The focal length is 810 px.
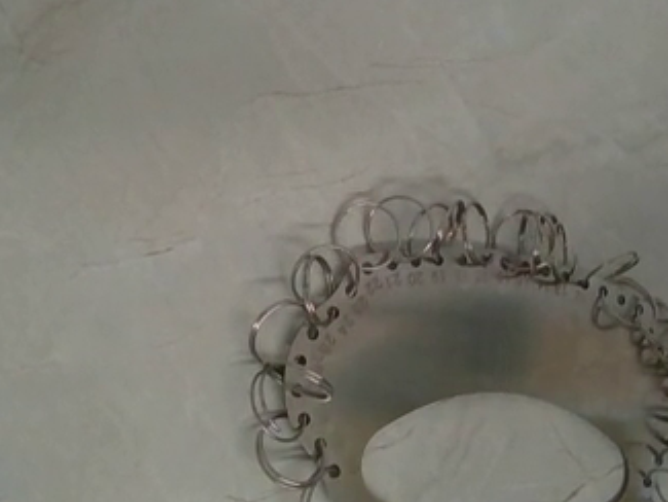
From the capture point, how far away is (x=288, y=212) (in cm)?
26.2

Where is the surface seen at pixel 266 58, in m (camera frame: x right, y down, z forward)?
(-0.023, -0.064, 0.264)

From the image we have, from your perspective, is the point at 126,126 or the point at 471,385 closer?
the point at 126,126

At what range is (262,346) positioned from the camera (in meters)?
0.253

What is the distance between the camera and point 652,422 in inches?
12.76

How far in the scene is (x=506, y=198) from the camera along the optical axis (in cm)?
30.3

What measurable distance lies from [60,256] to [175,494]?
0.076 metres

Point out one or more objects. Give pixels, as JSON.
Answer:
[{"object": "keyring", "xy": [473, 346]}]

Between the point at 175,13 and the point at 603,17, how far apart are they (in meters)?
0.186

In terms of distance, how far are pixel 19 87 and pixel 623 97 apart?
0.239 m

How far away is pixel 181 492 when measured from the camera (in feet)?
0.780

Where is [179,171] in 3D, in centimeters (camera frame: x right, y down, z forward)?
(-4.8, -2.5, 24.7)

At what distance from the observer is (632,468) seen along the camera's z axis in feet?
1.039

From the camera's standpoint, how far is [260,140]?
26.0cm

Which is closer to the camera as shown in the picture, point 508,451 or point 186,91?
point 186,91

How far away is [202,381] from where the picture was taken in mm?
244

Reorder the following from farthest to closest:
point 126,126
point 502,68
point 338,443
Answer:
point 502,68 > point 338,443 > point 126,126

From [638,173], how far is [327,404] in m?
0.168
